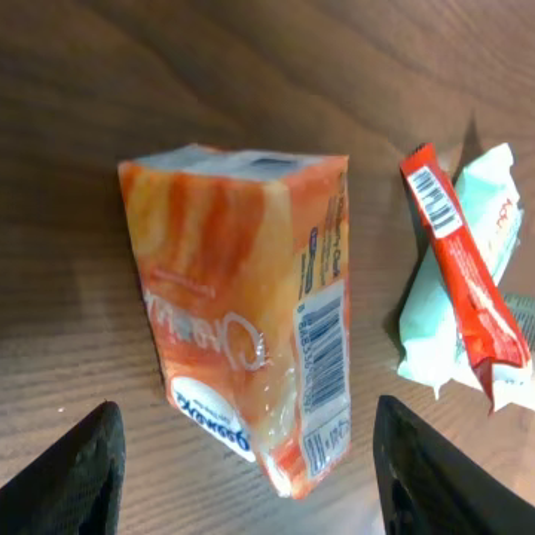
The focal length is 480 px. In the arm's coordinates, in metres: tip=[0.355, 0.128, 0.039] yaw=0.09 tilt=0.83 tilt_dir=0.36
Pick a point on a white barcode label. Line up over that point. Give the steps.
White barcode label: at (434, 202)
Spot straight below the gripper: (109, 367)
Error right in the picture ≈ 0.164 m
Error up in the picture ≈ 0.033 m
Picture right, in the arm's axes = (cos(yaw), sin(yaw)) = (cos(0.09), sin(0.09)) = (0.996, 0.090)
Picture up, in the arm's axes = (-sin(yaw), cos(yaw)) = (-0.090, 0.996)
Move = error right × picture right + error up × picture up = 0.164 × (0.996, 0.090) + 0.033 × (-0.090, 0.996) = (0.160, 0.048) m
Goal = tip + move = (0.355, 0.128) + (0.160, 0.048) = (0.515, 0.176) m
Length of the move = √(0.160² + 0.048²) = 0.167 m
Lined up to begin with (within 0.02 m)? 0.167 ≥ 0.02, so no
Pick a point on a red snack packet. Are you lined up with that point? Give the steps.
Red snack packet: at (498, 349)
Spot straight below the gripper: (109, 367)
Error right in the picture ≈ 0.197 m
Error up in the picture ≈ -0.042 m (measured in the arm's xy plane; from this camera angle, the point appears above the landing spot)
Picture right, in the arm's axes = (cos(yaw), sin(yaw)) = (cos(0.09), sin(0.09)) = (0.996, 0.090)
Picture up, in the arm's axes = (-sin(yaw), cos(yaw)) = (-0.090, 0.996)
Move = error right × picture right + error up × picture up = 0.197 × (0.996, 0.090) + (-0.042) × (-0.090, 0.996) = (0.200, -0.024) m
Goal = tip + move = (0.355, 0.128) + (0.200, -0.024) = (0.555, 0.104) m
Length of the move = √(0.200² + (-0.024)²) = 0.201 m
Lined up (within 0.02 m)? 0.201 ≥ 0.02, so no
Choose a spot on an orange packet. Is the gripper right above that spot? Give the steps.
Orange packet: at (237, 214)
Spot straight below the gripper: (109, 367)
Error right in the picture ≈ 0.004 m
Error up in the picture ≈ 0.044 m
Picture right, in the arm's axes = (cos(yaw), sin(yaw)) = (cos(0.09), sin(0.09)) = (0.996, 0.090)
Picture up, in the arm's axes = (-sin(yaw), cos(yaw)) = (-0.090, 0.996)
Move = error right × picture right + error up × picture up = 0.004 × (0.996, 0.090) + 0.044 × (-0.090, 0.996) = (0.000, 0.044) m
Goal = tip + move = (0.355, 0.128) + (0.000, 0.044) = (0.355, 0.172) m
Length of the move = √(0.000² + 0.044²) = 0.044 m
Lined up (within 0.02 m)? 0.044 ≥ 0.02, so no
